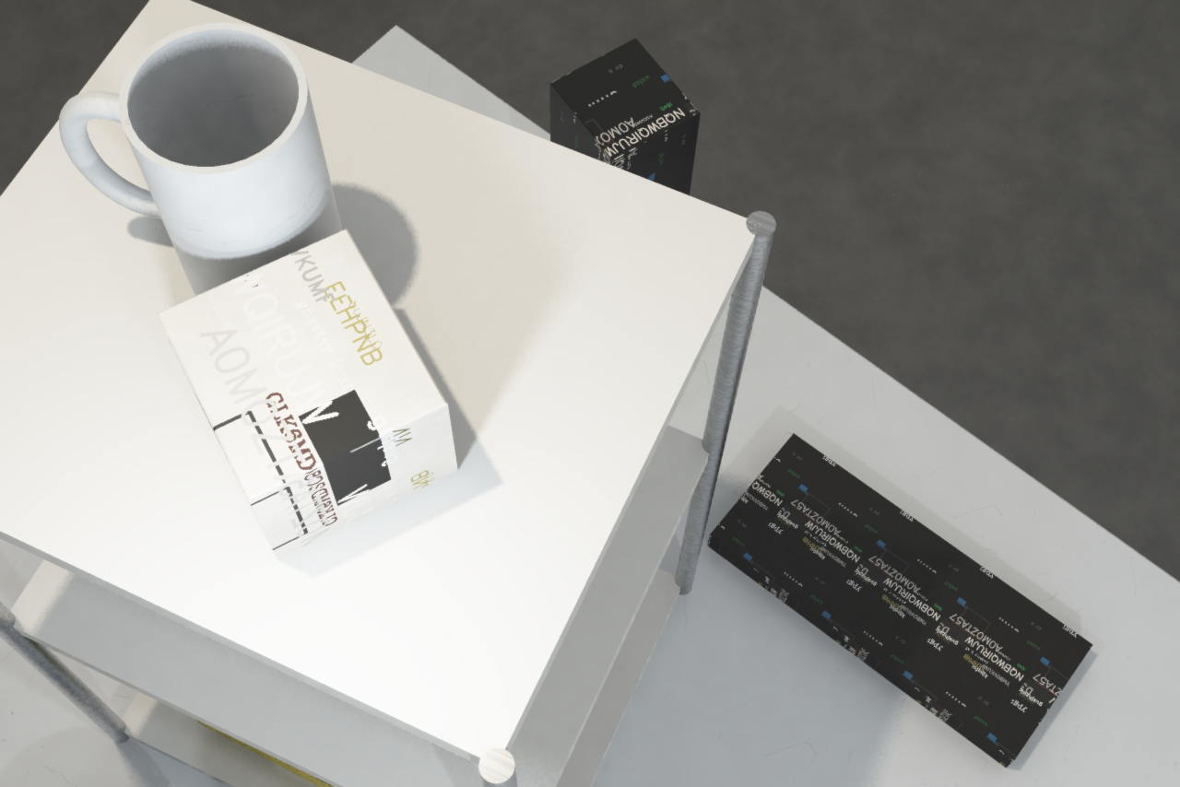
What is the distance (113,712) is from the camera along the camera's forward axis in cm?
96.6

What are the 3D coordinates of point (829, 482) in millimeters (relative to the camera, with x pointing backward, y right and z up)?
(-1065, 167, -62)

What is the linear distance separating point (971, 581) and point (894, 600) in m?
0.055

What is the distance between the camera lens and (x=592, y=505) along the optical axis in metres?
0.583

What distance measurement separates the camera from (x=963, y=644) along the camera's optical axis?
3.329 ft

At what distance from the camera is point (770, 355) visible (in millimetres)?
1135

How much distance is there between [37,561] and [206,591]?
1.790 feet

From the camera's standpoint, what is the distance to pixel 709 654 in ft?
3.387

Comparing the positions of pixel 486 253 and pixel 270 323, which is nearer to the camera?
pixel 270 323

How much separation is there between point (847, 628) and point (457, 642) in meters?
0.514

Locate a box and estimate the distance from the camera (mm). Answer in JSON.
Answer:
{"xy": [312, 391], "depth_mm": 536}

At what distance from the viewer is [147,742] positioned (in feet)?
3.234

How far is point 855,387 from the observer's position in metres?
1.124

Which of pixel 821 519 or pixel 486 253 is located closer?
pixel 486 253

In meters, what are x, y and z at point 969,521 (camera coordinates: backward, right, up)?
(-1.078, 0.268, -0.090)

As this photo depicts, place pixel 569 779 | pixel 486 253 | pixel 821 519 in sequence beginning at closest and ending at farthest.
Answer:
1. pixel 486 253
2. pixel 569 779
3. pixel 821 519

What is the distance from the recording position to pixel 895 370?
6.026 ft

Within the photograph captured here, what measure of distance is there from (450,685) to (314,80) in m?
0.279
